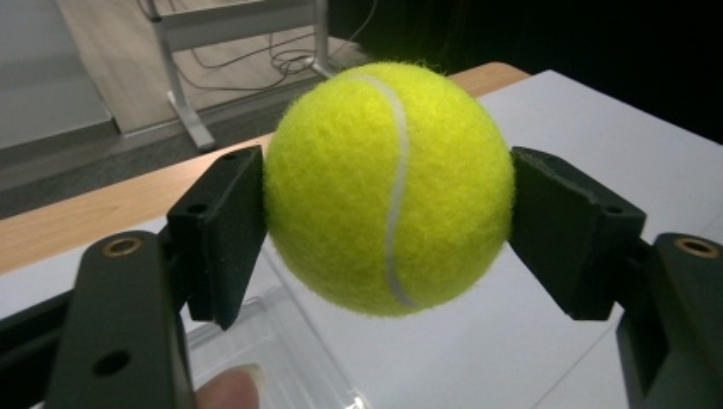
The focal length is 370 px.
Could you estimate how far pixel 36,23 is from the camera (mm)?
roughly 1296 millimetres
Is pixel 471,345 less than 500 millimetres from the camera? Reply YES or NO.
YES
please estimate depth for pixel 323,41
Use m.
roughly 2.024 metres
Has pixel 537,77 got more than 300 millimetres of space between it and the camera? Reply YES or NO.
YES
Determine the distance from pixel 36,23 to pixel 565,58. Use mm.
roughly 1842 millimetres
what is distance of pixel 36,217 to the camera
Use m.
roughly 0.363 metres
